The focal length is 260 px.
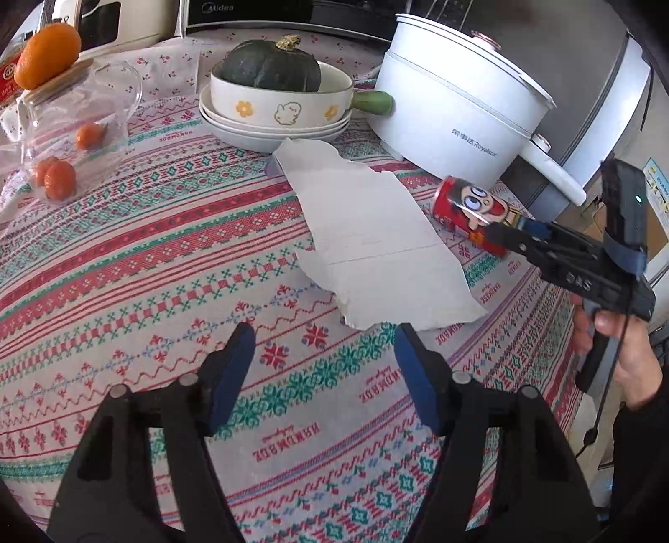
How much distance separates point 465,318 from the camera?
0.18 meters

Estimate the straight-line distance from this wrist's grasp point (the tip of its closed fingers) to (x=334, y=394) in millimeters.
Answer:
42

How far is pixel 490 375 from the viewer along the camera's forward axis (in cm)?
15.7

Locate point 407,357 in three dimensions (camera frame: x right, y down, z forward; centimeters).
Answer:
(3.3, 3.8, 9.3)

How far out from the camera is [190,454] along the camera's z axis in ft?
0.14

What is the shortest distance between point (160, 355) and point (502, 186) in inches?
19.53

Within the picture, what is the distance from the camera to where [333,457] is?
0.11 meters

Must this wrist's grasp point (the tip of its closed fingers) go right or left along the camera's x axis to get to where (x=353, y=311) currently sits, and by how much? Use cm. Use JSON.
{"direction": "right", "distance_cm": 2.0}

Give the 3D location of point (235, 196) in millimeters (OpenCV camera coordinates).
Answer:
(-73, -55, 200)

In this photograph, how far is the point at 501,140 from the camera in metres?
0.21

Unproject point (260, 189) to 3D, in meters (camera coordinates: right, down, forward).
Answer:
(-0.054, -0.062, 0.209)

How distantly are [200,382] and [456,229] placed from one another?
23.0 cm

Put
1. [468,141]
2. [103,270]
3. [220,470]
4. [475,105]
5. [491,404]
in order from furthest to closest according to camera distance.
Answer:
[468,141] > [475,105] > [103,270] > [220,470] > [491,404]

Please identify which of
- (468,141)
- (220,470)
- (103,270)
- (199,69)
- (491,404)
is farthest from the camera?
(199,69)

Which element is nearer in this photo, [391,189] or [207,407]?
[207,407]

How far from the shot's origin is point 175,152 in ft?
0.71

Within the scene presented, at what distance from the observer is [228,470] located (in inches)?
3.78

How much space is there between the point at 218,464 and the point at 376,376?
0.11 metres

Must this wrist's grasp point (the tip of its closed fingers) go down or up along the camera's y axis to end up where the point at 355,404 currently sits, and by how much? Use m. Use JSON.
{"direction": "down", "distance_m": 0.048}

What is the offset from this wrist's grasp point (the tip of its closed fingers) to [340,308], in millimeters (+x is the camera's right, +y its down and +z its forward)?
(11, -5, 35)

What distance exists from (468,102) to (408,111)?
0.07 metres

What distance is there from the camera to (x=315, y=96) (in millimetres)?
185

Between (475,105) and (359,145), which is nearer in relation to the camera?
(475,105)

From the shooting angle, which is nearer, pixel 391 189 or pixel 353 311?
pixel 353 311

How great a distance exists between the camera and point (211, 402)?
6.3 cm

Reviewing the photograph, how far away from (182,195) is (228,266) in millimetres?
85

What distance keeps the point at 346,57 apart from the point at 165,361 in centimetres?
46.8
